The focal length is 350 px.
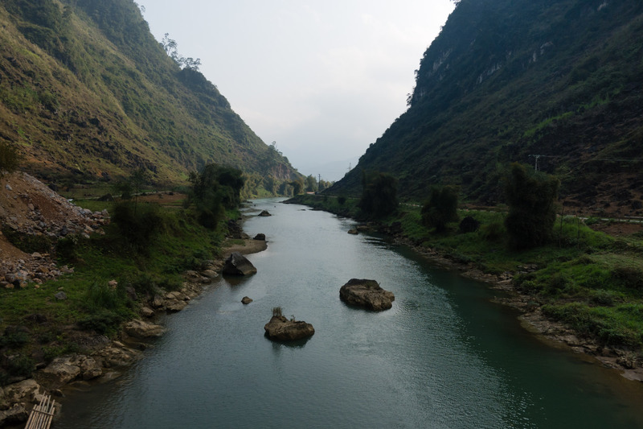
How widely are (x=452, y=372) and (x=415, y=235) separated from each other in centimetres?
5174

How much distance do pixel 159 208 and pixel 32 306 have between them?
924 inches

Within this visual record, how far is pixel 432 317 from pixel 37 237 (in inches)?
1383

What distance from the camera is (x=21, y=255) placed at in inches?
1069

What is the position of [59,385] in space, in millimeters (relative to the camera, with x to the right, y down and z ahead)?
(-14141, 9254, 18922)

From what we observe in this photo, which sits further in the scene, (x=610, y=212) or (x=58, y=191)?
(x=58, y=191)

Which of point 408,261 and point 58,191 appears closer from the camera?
point 408,261

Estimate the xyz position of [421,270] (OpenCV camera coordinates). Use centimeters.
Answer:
(1435, 795, 5019)

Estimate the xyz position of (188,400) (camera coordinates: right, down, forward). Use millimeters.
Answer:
(-7499, 10467, 19734)

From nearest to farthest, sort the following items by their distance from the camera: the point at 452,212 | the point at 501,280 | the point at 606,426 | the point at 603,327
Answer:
the point at 606,426
the point at 603,327
the point at 501,280
the point at 452,212

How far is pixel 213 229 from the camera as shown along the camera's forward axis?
2623 inches

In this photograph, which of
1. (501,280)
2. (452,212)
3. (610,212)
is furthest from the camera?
(452,212)

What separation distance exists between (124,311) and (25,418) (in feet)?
37.0

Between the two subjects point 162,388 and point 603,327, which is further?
point 603,327

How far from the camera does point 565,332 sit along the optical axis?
27.8 metres

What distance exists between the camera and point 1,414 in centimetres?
1584

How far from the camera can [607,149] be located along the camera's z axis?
219 ft

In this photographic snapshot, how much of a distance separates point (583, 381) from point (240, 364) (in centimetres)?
2189

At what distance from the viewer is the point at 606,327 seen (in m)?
25.7

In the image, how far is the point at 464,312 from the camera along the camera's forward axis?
1329 inches

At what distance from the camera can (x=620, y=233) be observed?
135 ft

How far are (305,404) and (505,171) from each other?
76.6 m

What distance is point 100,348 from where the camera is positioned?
22.6m
